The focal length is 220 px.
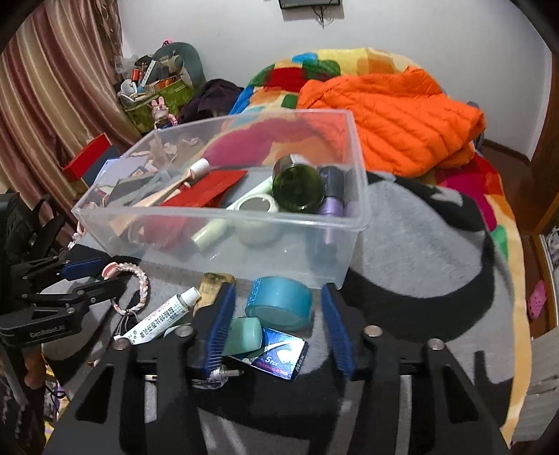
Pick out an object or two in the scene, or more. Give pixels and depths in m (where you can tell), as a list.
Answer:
- bed [469, 197]
- blue foil packet [276, 354]: 0.114 m
- mint green bottle [244, 336]: 0.111 m
- orange padded jacket [387, 115]: 0.370 m
- purple container [332, 204]: 0.175 m
- pale green tube [212, 231]: 0.121 m

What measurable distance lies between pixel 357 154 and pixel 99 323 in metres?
0.26

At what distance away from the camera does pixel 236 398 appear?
0.10m

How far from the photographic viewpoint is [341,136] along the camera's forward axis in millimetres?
211

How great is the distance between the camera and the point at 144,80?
125.2 cm

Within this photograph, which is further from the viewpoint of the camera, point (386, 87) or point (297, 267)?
point (386, 87)

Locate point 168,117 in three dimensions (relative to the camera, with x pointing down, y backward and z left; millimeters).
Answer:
(-591, -966, 587)

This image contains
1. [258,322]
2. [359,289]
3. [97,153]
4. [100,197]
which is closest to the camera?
[258,322]

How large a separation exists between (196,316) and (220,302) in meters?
0.01

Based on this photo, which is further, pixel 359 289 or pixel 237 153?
pixel 237 153

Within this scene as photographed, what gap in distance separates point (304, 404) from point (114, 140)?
6.681ft

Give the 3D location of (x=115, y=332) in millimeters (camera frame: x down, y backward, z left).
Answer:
(91, -137, 143)

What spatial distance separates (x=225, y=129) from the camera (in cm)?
23.3

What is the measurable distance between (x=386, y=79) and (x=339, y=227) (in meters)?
0.55

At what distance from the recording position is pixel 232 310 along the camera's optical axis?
108 millimetres

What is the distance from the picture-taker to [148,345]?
6.7cm

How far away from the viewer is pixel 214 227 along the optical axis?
117 millimetres

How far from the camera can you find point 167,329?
12.9 cm
